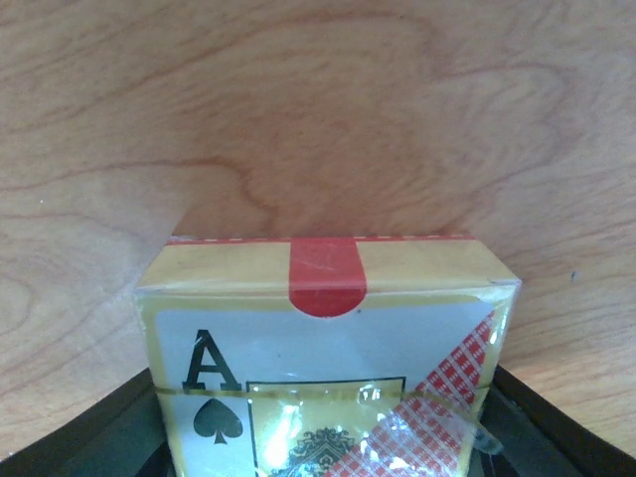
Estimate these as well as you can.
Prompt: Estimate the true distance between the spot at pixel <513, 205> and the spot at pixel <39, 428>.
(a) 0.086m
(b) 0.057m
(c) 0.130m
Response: c

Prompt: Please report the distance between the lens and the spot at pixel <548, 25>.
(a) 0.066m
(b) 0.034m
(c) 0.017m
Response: a

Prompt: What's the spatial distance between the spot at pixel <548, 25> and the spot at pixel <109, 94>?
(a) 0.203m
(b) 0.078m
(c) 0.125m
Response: b

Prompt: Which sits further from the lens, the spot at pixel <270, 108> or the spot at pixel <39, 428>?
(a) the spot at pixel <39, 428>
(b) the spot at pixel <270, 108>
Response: a

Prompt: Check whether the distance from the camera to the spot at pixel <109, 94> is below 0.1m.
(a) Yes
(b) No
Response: a

